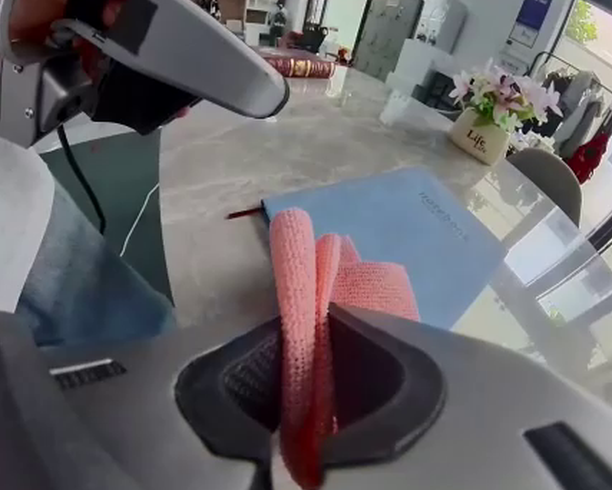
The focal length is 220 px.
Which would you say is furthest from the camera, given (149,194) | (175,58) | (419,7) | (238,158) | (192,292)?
(419,7)

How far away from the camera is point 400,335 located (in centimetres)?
7.5

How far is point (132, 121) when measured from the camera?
10.0 cm

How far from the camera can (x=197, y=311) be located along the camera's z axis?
0.123m

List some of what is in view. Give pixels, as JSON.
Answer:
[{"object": "folded pink cloth", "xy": [313, 305]}]

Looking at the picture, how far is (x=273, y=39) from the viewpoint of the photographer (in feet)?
11.815

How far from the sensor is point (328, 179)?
0.687ft

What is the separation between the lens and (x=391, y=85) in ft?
7.372

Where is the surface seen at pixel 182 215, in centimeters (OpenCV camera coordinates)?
(-9.5, -2.0, 15.5)

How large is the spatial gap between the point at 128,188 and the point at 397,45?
135.57 inches

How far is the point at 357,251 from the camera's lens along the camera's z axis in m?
0.156

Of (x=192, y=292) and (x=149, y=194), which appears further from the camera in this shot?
(x=149, y=194)

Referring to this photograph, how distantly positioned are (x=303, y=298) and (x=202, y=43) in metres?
0.106

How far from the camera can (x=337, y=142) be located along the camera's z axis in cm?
25.9

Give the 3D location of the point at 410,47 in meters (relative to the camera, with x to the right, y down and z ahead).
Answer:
(1.302, -2.385, 1.782)

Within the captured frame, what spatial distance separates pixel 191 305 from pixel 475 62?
330.8 cm

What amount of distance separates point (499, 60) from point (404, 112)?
2.720m

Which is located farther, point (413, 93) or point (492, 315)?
point (413, 93)
